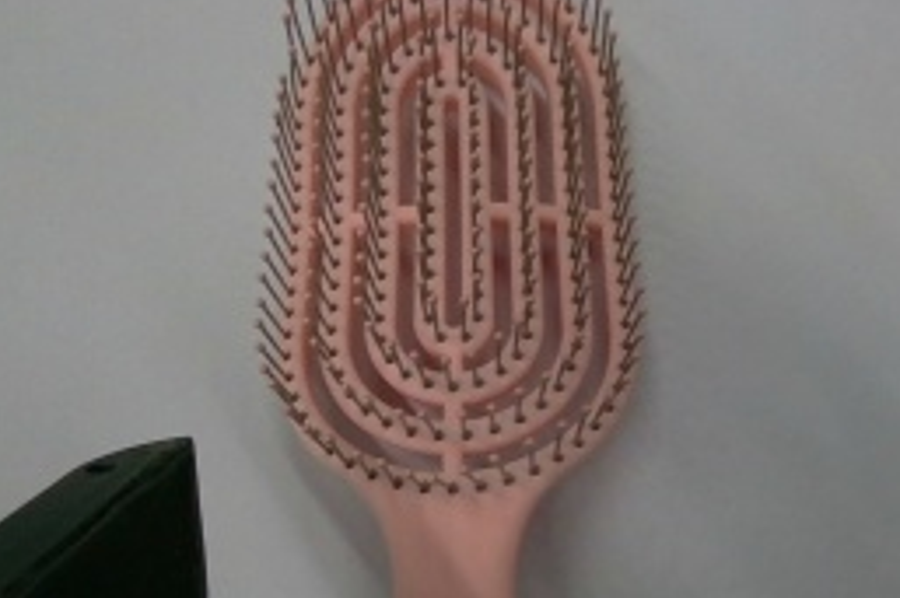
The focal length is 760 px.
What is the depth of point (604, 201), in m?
0.158
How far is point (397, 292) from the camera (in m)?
0.148
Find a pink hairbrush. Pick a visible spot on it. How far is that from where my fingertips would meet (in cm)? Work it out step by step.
Where the fingertips would meet: pixel (556, 449), depth ≈ 11.2 cm
Pink hairbrush: pixel (453, 299), depth ≈ 14.8 cm
Ahead = object depth − fingertip depth = 14.8 − 11.2 = 3.6 cm
Right of the fingertips ≈ -1.7 cm
Down from the fingertips ≈ -2.7 cm
Straight-line distance = √(ahead² + right² + down²) = √(3.6² + (-1.7)² + (-2.7)²) = 4.8 cm
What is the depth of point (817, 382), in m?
0.154
